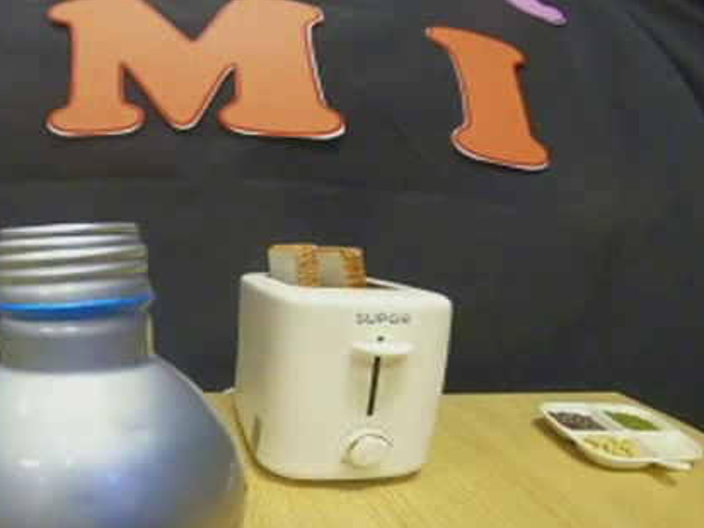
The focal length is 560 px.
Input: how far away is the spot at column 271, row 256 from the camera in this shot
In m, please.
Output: About 0.562 m
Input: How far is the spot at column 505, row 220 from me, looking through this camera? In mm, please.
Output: About 820 mm
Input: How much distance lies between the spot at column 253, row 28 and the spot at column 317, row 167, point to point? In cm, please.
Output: About 25.1 cm
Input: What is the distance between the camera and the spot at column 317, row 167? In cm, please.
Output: About 76.8 cm
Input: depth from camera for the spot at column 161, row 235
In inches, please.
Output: About 29.0 in
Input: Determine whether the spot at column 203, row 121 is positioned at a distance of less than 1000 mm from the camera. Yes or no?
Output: Yes
